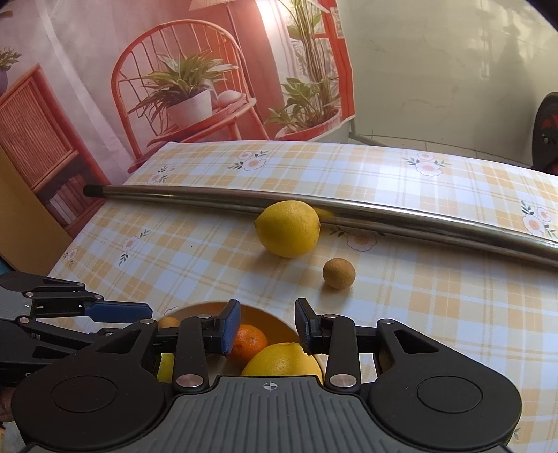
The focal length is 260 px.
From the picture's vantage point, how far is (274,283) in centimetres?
25.1

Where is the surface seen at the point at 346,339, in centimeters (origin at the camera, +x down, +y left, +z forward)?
(3.2, -2.6, 8.1)

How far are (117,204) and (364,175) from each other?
448mm

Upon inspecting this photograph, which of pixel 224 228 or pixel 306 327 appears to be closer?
pixel 306 327

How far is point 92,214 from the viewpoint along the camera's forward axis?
64.3 cm

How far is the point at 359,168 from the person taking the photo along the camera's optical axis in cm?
33.4

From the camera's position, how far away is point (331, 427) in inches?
1.64

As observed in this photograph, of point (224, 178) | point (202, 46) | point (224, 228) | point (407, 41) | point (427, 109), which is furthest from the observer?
point (427, 109)

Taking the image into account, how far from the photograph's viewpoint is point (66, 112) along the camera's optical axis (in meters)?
0.455

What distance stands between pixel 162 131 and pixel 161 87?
0.133 m

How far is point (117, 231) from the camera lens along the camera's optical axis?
39.2cm

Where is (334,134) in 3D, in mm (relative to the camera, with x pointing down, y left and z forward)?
(-494, -300, 1078)

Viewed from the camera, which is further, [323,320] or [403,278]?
[403,278]

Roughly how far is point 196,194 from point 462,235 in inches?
12.96

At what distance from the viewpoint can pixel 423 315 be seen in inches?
7.36

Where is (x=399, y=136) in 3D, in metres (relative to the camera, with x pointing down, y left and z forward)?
(-0.562, -0.689, 1.153)

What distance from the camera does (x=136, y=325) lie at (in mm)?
81

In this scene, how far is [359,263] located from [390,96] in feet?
3.860

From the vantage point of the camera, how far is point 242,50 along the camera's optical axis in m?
0.642

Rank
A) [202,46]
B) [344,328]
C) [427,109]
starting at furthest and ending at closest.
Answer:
[427,109], [202,46], [344,328]

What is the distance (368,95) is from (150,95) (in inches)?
39.16

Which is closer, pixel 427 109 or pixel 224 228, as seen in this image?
pixel 224 228

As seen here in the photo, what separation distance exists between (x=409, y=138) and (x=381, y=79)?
1.157 ft
